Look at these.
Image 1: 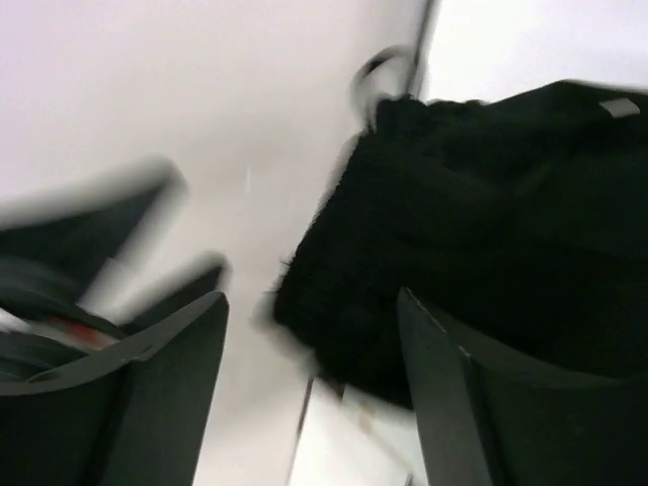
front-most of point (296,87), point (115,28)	Point (115,28)
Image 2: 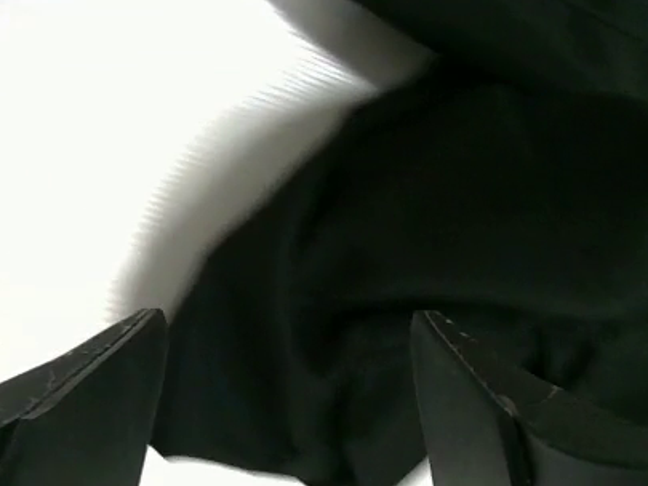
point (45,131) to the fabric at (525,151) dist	180 mm
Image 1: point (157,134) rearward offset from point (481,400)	312 mm
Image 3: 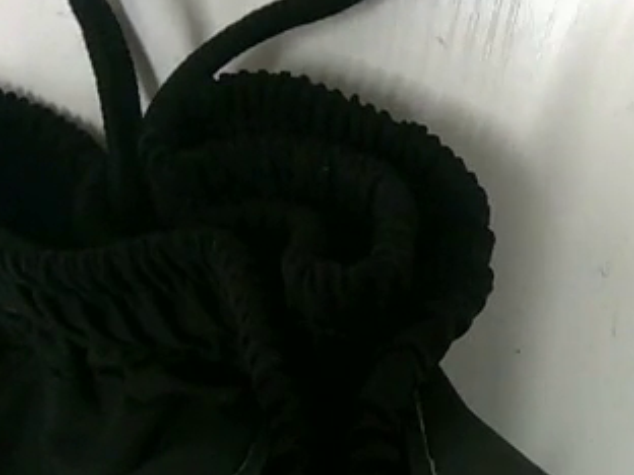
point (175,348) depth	145 mm
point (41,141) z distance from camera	173 mm
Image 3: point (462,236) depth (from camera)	132 mm
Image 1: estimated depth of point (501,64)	386 mm
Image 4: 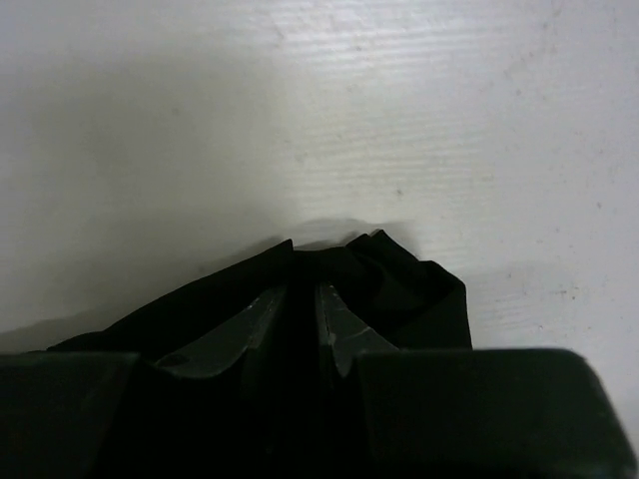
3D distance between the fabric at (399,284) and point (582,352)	129 mm
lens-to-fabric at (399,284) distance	153 mm
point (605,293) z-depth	195 mm
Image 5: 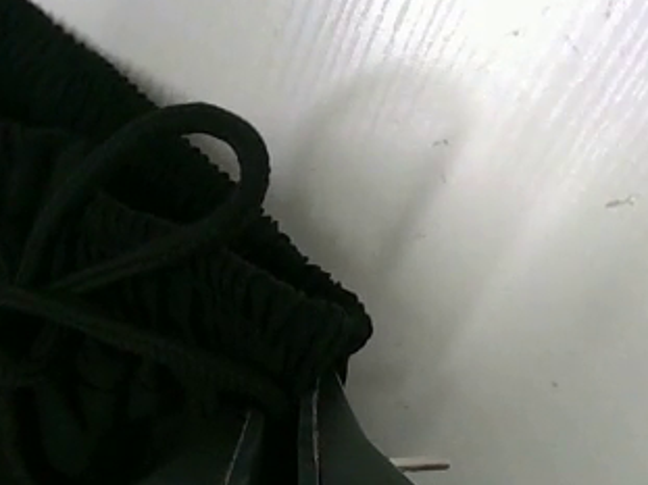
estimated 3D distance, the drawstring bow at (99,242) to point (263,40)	61 mm
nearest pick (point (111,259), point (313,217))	Point (111,259)
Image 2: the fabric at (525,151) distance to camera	253 mm
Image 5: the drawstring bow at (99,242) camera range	171 mm
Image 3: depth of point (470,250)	130 mm
